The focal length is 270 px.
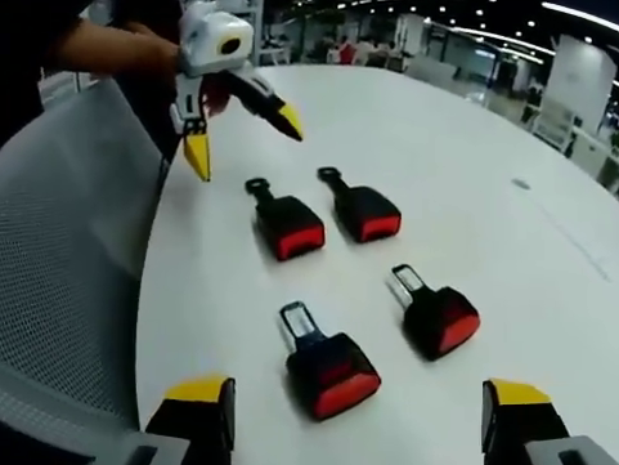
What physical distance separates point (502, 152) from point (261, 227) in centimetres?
62.3

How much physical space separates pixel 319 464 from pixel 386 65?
17.900 ft

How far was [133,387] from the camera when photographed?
16.8cm

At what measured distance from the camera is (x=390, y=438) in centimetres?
13.8

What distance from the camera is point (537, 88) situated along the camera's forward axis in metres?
3.08

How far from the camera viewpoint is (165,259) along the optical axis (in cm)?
25.9

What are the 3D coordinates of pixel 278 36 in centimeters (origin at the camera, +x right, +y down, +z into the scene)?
(-77.5, -396.1, 449.4)

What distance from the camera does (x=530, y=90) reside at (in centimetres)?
323.2

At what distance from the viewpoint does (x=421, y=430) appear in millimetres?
139

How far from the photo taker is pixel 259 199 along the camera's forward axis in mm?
329

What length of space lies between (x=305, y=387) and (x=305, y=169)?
311 mm

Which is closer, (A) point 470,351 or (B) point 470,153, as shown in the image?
(A) point 470,351

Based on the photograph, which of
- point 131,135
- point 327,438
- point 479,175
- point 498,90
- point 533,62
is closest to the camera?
point 327,438

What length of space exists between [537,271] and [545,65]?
215.91 inches

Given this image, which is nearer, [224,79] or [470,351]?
[470,351]

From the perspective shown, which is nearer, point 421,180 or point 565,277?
point 565,277

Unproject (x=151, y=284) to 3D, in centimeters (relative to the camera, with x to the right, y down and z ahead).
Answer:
(-15.9, 4.7, 23.5)

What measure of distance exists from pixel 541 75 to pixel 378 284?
18.444 feet

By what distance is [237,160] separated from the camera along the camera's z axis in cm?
42.3

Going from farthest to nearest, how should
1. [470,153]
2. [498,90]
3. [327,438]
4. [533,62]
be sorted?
1. [498,90]
2. [533,62]
3. [470,153]
4. [327,438]

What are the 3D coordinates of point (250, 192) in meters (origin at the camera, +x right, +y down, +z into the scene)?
(-0.078, -0.052, 0.348)

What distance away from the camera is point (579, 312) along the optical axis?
0.20m

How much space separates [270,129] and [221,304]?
0.41 metres
